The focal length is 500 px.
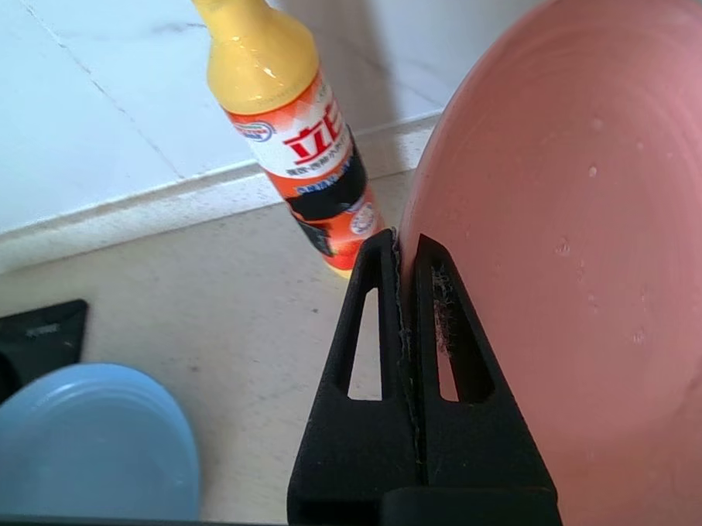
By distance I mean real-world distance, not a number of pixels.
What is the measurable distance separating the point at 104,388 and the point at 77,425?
0.107ft

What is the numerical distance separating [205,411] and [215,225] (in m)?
0.18

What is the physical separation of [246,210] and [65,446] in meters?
0.24

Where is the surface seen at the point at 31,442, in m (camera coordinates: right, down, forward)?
(-0.250, 0.141, 0.389)

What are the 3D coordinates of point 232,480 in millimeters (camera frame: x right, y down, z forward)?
(-81, 150, 344)

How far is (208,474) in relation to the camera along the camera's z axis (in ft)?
1.15

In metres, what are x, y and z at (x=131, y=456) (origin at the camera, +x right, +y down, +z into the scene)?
(-0.162, 0.144, 0.370)

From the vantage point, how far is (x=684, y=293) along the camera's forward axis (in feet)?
0.77

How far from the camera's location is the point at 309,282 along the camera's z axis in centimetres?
40.6

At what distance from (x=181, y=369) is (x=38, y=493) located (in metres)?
0.14

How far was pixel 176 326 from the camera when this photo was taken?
41.9 centimetres

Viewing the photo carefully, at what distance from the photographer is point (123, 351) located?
42.3cm

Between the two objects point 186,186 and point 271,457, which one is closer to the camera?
point 271,457

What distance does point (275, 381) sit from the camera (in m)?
0.37

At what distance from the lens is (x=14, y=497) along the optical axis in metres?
0.37

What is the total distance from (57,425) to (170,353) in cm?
10.3

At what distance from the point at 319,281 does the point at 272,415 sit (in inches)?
4.33

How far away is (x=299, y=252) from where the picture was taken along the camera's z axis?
1.406ft

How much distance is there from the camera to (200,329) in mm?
410
